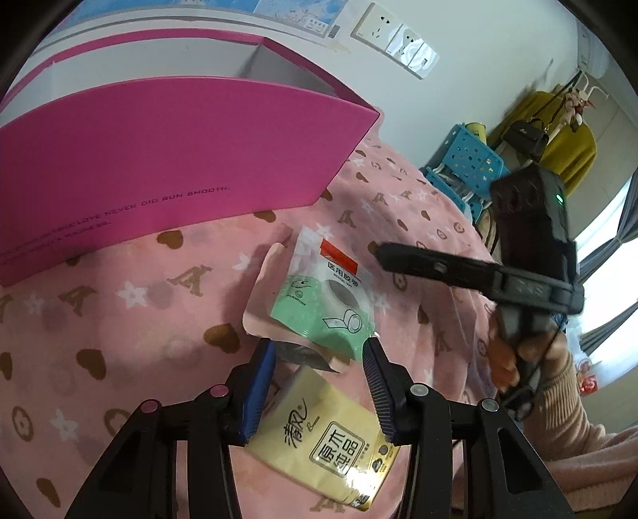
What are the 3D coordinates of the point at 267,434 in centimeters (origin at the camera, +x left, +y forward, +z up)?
(2.1, 8.3, -6.2)

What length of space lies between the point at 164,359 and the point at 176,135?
105 millimetres

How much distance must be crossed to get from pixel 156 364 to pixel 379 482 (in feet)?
0.40

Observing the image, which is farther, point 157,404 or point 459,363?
point 459,363

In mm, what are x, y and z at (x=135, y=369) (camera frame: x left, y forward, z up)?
(89, 89, -43)

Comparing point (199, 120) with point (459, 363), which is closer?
point (199, 120)

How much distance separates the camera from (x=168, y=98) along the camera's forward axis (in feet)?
0.21

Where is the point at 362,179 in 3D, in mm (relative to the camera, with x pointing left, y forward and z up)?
(-51, 274, 119)

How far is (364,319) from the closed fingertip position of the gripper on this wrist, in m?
0.03

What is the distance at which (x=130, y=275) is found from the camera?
4.31 inches

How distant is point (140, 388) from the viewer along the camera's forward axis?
0.09m

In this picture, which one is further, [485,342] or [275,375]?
[485,342]

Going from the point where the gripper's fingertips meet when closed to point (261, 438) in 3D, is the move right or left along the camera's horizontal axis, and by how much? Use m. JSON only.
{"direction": "left", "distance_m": 0.023}

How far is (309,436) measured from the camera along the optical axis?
0.09 m

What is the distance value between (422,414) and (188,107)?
0.14 m

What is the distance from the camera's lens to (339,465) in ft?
0.27

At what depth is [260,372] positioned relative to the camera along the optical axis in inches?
3.48

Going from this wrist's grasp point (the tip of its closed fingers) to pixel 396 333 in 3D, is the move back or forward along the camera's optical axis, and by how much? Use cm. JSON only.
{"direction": "forward", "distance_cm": 4.1}

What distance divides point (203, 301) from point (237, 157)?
8.1cm

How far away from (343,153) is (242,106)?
3.60 inches

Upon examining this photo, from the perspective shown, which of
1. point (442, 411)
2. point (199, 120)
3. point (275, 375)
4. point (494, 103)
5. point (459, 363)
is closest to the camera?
point (442, 411)

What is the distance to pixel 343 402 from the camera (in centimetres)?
10.3

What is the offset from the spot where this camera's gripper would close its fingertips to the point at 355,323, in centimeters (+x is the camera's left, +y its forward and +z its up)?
(-2.0, 0.2, 1.1)

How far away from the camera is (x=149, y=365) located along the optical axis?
9.3 cm

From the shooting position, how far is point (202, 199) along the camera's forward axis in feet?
0.43

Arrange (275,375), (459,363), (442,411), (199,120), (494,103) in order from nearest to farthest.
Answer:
(442,411) < (199,120) < (275,375) < (459,363) < (494,103)

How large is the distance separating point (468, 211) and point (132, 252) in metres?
0.93
